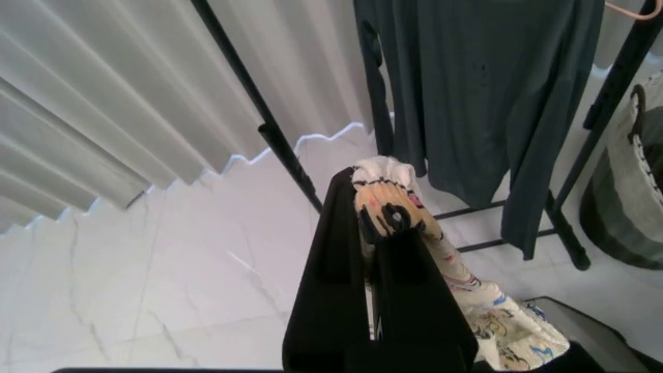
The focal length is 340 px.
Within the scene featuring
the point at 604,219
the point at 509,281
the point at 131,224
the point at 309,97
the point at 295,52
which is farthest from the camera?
the point at 131,224

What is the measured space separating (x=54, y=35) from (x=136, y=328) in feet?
3.708

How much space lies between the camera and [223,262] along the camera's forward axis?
143.5cm

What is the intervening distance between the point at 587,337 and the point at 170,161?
5.430ft

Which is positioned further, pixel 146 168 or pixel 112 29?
pixel 146 168

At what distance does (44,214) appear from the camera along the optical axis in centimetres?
185.1

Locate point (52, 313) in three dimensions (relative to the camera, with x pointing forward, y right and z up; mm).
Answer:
(1560, -1294, -593)

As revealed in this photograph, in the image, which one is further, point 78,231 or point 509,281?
point 78,231

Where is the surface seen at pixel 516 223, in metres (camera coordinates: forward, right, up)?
(0.763, 0.425, -0.083)

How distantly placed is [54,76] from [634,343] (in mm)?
2010

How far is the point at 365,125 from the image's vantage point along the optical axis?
1557 millimetres

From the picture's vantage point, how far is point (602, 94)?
0.727 metres

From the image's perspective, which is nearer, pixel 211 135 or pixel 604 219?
pixel 604 219

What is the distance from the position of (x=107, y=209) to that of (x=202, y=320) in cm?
94.6

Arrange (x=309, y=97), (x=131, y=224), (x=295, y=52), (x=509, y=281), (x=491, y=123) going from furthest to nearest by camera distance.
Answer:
1. (x=131, y=224)
2. (x=309, y=97)
3. (x=295, y=52)
4. (x=509, y=281)
5. (x=491, y=123)

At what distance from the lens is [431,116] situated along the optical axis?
74.0 centimetres

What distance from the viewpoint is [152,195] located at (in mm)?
1769

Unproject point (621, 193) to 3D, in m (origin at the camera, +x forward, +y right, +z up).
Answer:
(0.819, 0.714, -0.016)

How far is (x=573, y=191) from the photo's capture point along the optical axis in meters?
1.169

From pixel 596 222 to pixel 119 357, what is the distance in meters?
1.774

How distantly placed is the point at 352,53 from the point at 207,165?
0.870m

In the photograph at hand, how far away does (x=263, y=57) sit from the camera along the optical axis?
1.277m

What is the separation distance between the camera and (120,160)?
5.127 feet
